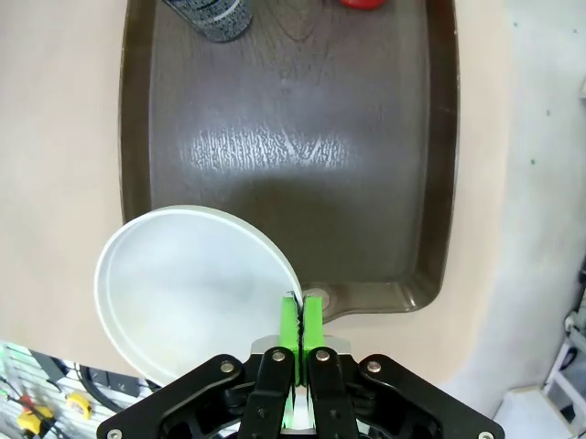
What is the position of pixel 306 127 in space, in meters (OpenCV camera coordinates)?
(0.010, -0.083, 0.268)

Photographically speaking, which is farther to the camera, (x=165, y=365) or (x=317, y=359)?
(x=165, y=365)

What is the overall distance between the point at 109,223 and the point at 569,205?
68.51 inches

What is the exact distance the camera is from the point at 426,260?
28.6 centimetres

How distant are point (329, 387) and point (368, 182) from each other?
0.700 feet

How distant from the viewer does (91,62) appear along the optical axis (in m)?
0.257

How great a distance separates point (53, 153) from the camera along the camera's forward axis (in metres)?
0.281

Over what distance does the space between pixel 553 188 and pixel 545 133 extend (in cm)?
25.4

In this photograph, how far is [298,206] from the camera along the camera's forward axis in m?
0.286

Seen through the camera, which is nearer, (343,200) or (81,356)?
(343,200)

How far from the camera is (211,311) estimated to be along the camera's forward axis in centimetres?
18.6

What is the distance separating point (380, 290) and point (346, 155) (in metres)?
0.128

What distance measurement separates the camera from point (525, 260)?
1.262m

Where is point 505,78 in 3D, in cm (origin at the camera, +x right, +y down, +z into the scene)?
(20.6, -14.5, 25.4)

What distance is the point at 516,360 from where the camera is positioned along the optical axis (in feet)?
4.621

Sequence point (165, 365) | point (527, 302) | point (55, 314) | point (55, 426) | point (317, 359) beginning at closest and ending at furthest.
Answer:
point (317, 359) < point (165, 365) < point (55, 314) < point (55, 426) < point (527, 302)

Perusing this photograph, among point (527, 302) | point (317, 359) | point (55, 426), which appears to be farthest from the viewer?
point (527, 302)

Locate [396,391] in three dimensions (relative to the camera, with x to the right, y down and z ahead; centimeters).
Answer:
(3.1, 5.0, 8.9)

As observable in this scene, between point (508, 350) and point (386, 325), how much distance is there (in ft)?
5.177

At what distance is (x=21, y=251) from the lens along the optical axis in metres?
0.312

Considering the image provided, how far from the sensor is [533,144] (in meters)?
1.130

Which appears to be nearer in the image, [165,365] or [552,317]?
[165,365]

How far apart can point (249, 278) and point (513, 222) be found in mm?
1428
